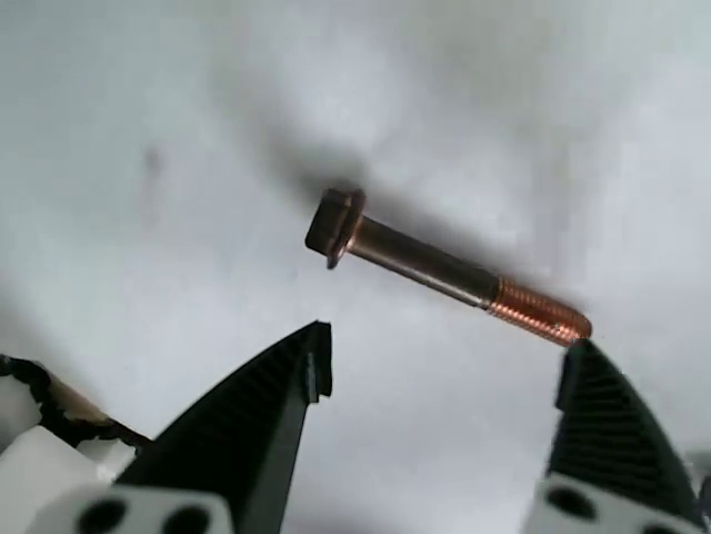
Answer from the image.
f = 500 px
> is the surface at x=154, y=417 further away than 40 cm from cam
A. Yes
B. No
B
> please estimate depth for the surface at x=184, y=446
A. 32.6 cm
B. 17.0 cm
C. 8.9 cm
C
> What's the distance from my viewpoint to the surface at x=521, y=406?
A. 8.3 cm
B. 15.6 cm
B
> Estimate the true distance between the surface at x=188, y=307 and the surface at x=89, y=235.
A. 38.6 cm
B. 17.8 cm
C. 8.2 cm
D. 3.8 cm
D
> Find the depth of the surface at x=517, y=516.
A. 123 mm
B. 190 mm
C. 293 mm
B
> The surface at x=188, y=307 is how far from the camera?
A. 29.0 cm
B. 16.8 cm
B
